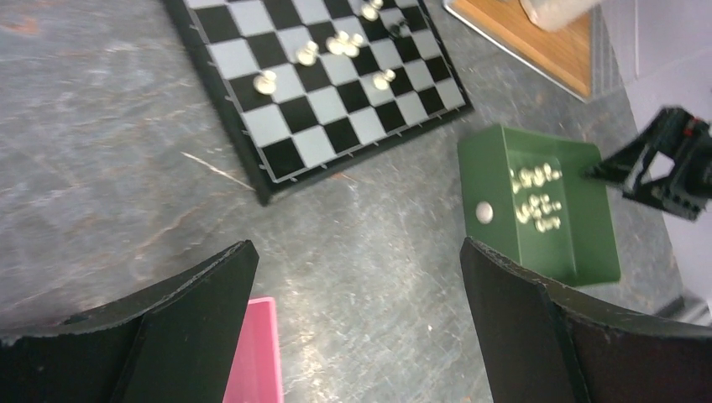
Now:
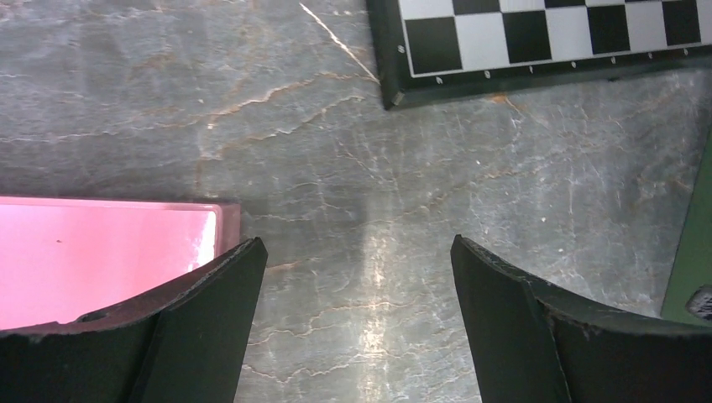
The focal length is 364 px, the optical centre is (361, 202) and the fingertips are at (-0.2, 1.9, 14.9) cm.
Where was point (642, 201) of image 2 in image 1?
[448, 212]
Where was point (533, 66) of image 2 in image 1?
[351, 153]
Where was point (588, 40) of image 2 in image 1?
[381, 126]
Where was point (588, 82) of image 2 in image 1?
[390, 148]
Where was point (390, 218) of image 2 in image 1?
[288, 278]
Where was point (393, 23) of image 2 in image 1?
[252, 151]
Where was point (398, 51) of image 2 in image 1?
[260, 168]
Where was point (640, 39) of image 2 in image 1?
[410, 116]
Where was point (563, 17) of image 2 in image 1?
[360, 117]
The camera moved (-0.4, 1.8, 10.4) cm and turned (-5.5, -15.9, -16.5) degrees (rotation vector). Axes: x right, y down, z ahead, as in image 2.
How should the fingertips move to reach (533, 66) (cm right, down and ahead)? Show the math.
In image 1: (351, 153)
Lens distortion: small
Without the rotation = (351, 153) rotated by (5.5, 15.9, 16.5) degrees = (474, 129)
Disparity in y = 129 - 66 = 63 px
Pixels from centre = 129 - 202 = -73 px
Depth = (focal length * move down - pixels from centre * move ahead) / disparity = (364 * 1.8 - (-73) * 10.4) / 63 = (655.2 - (-759.2)) / 63 = 1414.4 / 63 = 22.5 cm
Right of the camera = (x - centre x) * depth / focal length = (533 - 361) * 22.5 / 364 = 10.6 cm
Down from the camera = (y - centre y) * depth / focal length = (66 - 202) * 22.5 / 364 = -8.4 cm
From the fingertips = (right, down, depth) - fingertips = (10.6, -8.4, 22.5) - (-0.2, 1.9, 14.9) = (10.8, -10.3, 7.6) cm
Is that point where the fingertips would close? no
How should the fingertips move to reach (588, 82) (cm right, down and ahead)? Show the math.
In image 1: (390, 148)
Lens distortion: small
Without the rotation = (390, 148) rotated by (5.5, 15.9, 16.5) degrees = (518, 134)
Disparity in x = 518 - 588 = -70 px
Pixels from centre = 518 - 361 = 157 px
Depth = (focal length * move right - pixels from centre * move ahead) / disparity = (364 * (-0.4) - 157 * 10.4) / (-70) = (-145.6 - 1632.8) / (-70) = -1778.4 / (-70) = 25.4 cm
Right of the camera ≈ 16.0 cm
Down from the camera ≈ -8.5 cm
From the fingertips = (right, down, depth) - fingertips = (16.0, -8.5, 25.4) - (-0.2, 1.9, 14.9) = (16.2, -10.4, 10.5) cm
Is that point where the fingertips would close? no
